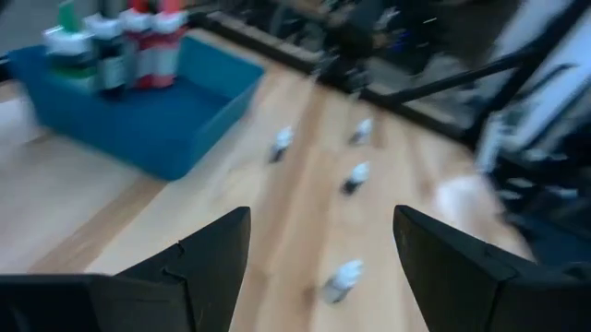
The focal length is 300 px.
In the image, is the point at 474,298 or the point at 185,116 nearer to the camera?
the point at 474,298

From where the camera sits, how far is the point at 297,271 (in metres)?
0.28

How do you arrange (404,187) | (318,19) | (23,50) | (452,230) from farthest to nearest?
(318,19)
(404,187)
(23,50)
(452,230)

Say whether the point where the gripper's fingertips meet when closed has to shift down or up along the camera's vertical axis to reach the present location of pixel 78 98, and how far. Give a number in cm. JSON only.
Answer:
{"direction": "up", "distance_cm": 8.3}

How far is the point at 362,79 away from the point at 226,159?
1.572ft

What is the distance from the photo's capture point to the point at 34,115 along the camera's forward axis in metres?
0.29

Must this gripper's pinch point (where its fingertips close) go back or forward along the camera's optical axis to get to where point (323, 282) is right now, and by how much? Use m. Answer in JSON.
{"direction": "forward", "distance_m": 0.176}

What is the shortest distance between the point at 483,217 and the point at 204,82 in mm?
518

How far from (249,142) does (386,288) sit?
9.93 inches

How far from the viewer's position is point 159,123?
1.252 ft

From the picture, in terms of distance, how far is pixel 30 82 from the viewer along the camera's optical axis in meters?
0.27

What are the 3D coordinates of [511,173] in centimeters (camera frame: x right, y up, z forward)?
(55.6, -1.2, 77.1)

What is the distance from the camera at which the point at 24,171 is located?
260 millimetres

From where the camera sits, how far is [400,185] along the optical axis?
1.573 ft

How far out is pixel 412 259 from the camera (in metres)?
0.09

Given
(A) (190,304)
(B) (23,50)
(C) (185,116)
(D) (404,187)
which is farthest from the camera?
(D) (404,187)

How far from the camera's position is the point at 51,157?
11.04 inches

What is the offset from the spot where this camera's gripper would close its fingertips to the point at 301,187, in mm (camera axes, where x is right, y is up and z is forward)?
(-5, -5, 274)

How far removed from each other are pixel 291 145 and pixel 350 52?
0.36 metres

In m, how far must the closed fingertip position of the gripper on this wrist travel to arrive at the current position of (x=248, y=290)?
0.17

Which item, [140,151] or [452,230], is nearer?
[452,230]

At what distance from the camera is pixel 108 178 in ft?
0.94

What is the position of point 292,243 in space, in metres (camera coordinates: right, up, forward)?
(-0.005, -0.077, 0.308)

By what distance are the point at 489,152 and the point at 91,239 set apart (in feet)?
2.48

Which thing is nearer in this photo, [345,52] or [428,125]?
[345,52]

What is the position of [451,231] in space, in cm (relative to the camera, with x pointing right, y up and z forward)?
(4.2, -1.7, 8.2)

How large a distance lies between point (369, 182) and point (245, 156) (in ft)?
0.63
